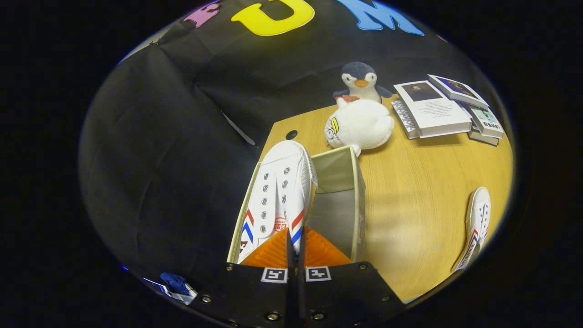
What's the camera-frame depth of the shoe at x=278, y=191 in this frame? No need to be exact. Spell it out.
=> six inches
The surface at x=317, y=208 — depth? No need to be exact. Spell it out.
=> fourteen inches
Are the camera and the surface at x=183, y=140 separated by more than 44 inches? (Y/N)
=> N
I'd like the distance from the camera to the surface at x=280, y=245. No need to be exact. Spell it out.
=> four inches
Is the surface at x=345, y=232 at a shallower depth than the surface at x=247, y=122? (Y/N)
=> Y
